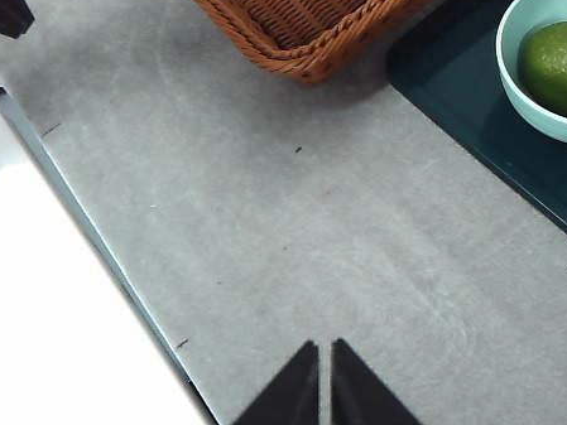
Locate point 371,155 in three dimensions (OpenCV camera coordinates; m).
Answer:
(0.063, -0.041, 0.403)

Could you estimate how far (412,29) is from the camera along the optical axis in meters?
0.435

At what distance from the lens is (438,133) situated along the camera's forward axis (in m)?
0.398

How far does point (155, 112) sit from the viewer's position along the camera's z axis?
1.534ft

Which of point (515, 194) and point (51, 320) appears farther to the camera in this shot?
point (51, 320)

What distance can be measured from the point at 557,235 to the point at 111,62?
0.381 metres

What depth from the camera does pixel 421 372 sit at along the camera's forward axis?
1.096 ft

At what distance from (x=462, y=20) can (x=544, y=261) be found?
0.197 metres

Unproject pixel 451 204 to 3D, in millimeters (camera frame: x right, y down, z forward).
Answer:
(112, -5, 373)

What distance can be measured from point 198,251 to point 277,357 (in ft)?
0.317

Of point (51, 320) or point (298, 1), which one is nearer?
point (51, 320)

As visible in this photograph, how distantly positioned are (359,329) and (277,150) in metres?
0.149

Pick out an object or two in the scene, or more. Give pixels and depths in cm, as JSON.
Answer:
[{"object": "white board", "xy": [23, 339], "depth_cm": 41.1}]

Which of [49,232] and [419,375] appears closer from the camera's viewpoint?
[419,375]

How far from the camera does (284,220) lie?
0.399 metres

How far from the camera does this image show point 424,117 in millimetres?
405

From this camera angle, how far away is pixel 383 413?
0.087m

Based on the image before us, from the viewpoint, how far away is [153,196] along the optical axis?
43.6cm
